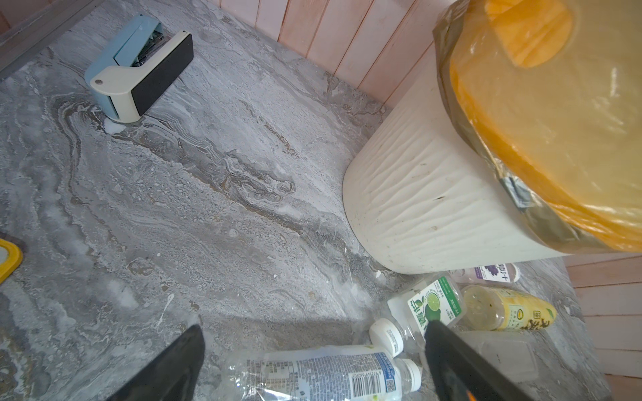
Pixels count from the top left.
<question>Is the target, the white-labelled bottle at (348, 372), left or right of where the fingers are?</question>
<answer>My answer: right.</answer>
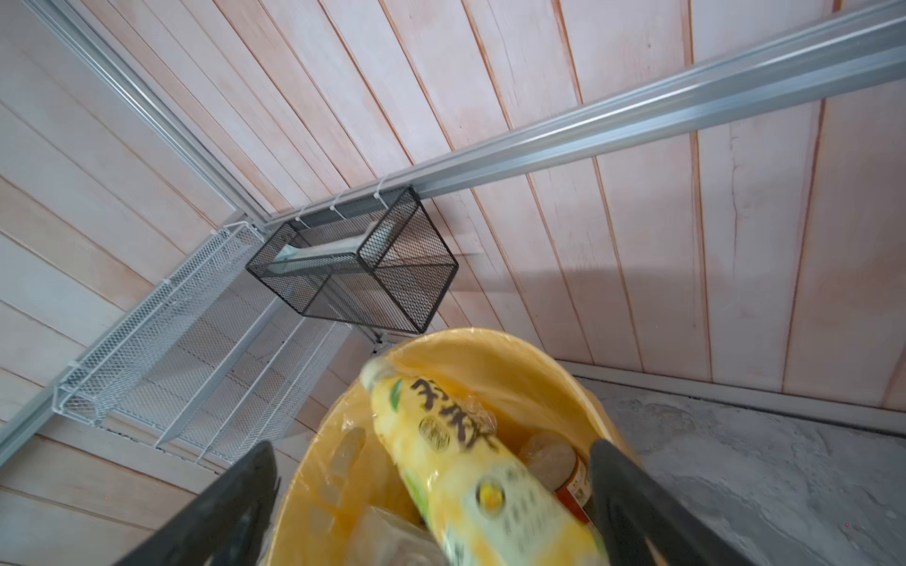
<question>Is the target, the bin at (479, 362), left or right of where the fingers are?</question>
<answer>My answer: right.</answer>
